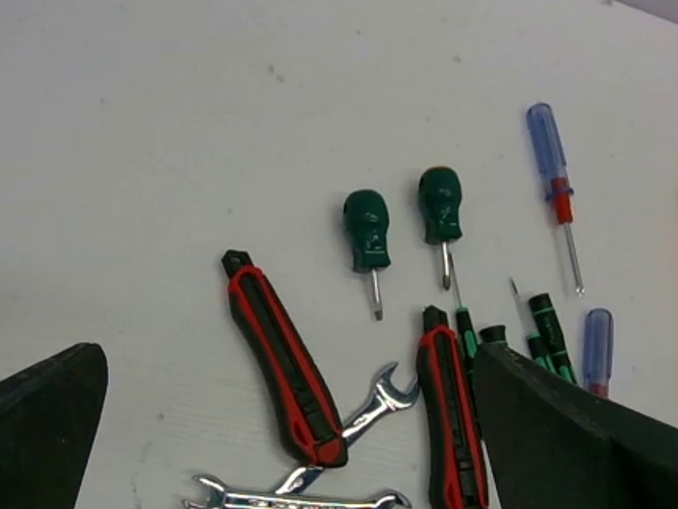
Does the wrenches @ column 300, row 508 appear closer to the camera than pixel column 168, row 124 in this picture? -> yes
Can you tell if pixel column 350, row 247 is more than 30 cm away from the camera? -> yes
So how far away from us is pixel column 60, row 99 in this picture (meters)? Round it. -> Its depth is about 0.43 m.
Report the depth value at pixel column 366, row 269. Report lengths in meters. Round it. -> 0.45 m.
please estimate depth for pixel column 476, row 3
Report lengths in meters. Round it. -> Roughly 0.62 m.
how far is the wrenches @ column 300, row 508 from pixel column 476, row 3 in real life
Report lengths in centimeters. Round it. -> About 50 cm apart.
